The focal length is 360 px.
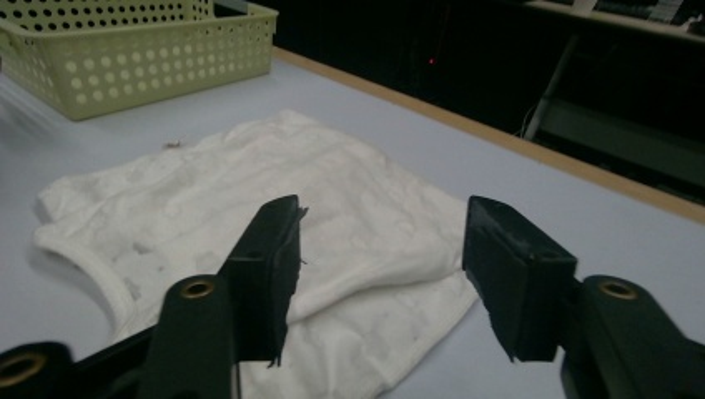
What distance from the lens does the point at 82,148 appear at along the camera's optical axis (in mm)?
320

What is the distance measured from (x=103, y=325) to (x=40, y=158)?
19.8cm

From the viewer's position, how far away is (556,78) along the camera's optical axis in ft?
4.853

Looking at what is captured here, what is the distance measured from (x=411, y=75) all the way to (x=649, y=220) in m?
1.667

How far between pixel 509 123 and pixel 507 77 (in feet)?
0.710

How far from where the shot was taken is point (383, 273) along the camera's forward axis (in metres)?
0.234

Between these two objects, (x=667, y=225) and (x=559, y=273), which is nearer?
(x=559, y=273)

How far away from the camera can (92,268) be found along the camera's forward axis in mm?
211

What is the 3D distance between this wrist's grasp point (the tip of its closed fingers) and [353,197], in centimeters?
18.1

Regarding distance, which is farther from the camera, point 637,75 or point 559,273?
point 637,75

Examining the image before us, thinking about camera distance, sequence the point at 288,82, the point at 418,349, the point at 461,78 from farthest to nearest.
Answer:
the point at 461,78 > the point at 288,82 > the point at 418,349

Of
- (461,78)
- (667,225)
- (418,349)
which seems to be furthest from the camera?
(461,78)

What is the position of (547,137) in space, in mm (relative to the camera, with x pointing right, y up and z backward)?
(887, 282, -1627)

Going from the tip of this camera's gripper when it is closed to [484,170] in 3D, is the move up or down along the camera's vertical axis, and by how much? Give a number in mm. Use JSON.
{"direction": "up", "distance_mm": 37}

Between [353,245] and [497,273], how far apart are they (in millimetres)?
178

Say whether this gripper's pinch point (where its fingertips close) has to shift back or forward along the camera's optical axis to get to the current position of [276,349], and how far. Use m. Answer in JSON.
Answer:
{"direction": "back", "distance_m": 0.039}

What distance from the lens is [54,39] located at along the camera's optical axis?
30.9 centimetres

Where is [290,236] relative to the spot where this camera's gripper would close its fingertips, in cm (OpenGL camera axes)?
(-2.3, -0.2, 3.0)

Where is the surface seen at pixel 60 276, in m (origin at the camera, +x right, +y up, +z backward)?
(-0.169, -0.045, -0.209)

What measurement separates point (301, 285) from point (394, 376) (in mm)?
74

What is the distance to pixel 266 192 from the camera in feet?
0.908

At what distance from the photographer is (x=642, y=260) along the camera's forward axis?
29.3 centimetres

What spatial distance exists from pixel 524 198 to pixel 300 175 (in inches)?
8.42

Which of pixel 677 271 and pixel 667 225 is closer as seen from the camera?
pixel 677 271

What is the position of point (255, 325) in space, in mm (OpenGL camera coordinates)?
(-19, -25, -71)

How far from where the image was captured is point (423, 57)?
191.5 cm

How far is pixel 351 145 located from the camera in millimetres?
338
